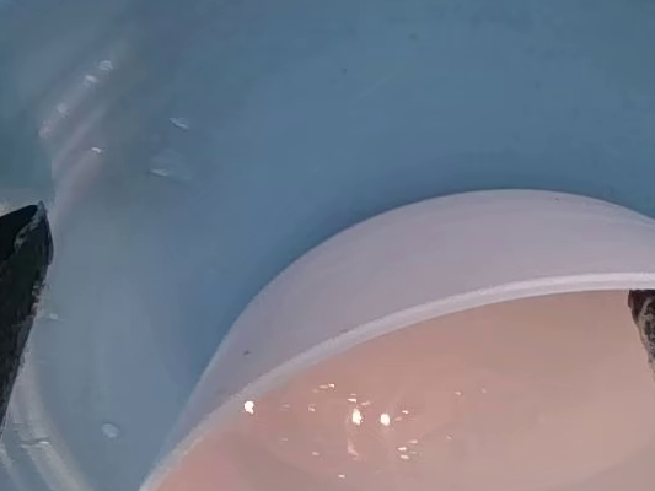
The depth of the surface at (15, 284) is 110 mm.
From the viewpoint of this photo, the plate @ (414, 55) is 127 mm away.
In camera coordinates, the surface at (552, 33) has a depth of 129 mm.
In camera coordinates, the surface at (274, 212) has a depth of 135 mm.
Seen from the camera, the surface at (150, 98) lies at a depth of 128 mm.
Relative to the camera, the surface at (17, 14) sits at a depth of 118 mm.
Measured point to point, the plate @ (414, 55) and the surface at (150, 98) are 42 mm apart.
